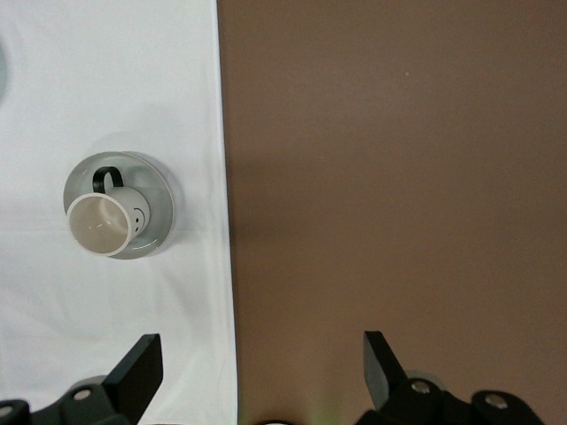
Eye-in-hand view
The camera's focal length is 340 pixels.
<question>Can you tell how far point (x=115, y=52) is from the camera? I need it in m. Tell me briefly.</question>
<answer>0.519 m.</answer>
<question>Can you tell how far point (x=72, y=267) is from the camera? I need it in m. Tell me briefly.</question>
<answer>0.616 m.</answer>
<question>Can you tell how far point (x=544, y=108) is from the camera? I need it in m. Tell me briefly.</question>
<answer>0.519 m.</answer>
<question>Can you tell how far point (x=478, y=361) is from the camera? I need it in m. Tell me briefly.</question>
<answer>0.637 m.</answer>
